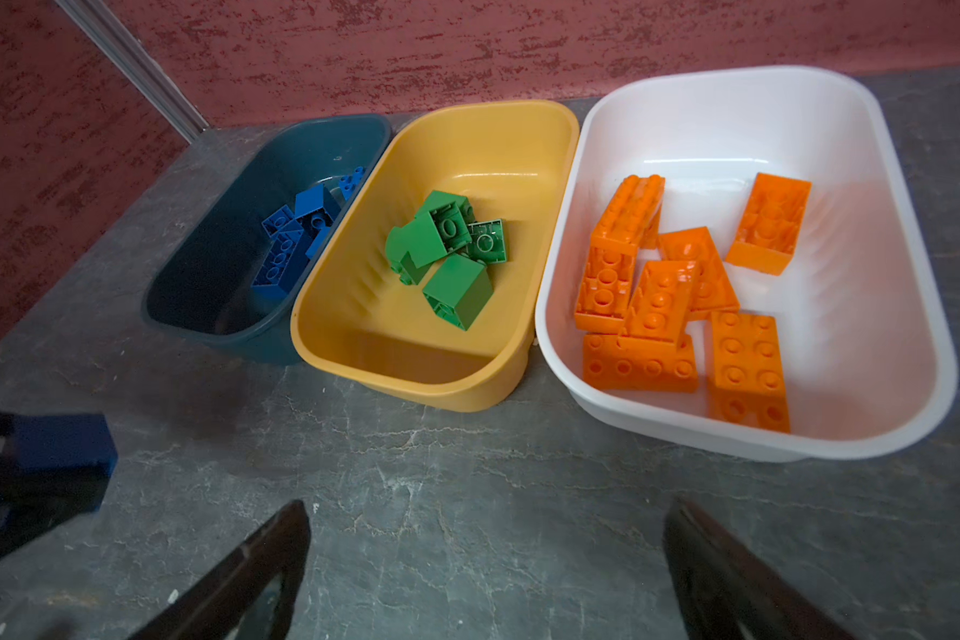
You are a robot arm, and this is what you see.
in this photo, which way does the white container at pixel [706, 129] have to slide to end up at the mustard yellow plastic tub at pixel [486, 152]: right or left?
left

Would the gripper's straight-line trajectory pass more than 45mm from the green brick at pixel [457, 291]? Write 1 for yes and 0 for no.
0

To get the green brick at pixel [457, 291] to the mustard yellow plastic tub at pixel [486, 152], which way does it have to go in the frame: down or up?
up

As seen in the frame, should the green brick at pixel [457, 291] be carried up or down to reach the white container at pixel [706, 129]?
up

